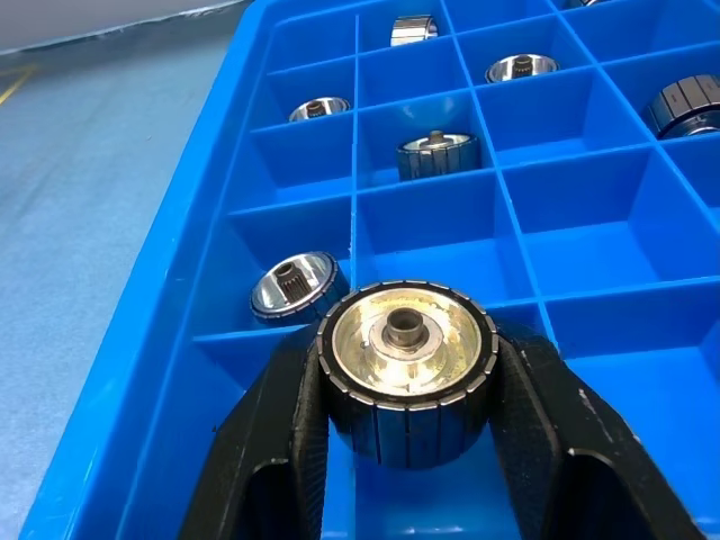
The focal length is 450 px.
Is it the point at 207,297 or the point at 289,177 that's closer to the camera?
the point at 207,297

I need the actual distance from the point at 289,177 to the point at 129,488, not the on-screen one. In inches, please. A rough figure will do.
~6 inches

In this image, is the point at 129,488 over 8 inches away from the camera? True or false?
false

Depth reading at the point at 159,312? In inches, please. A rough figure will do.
~5 inches

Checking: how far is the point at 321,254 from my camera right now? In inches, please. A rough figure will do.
~7 inches

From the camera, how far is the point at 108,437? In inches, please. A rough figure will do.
~4 inches

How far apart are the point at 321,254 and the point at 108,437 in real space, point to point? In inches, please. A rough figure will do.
~4 inches

